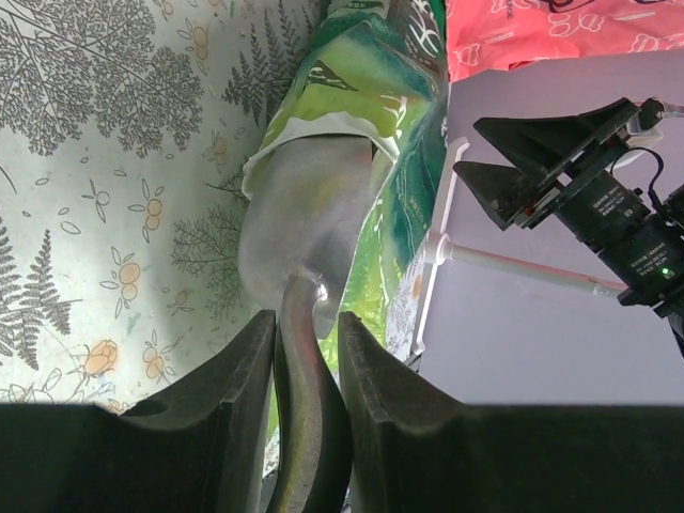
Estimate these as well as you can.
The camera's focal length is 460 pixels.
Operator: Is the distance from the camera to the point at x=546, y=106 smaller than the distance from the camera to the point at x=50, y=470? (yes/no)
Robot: No.
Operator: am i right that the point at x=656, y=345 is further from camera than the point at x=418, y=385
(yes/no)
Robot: Yes.
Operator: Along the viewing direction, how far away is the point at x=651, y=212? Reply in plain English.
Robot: The distance from the camera to the point at x=651, y=212 comes out to 40.7 centimeters.
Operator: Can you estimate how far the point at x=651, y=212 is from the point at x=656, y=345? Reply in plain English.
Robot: The distance from the point at x=656, y=345 to the point at x=651, y=212 is 38.5 centimeters.
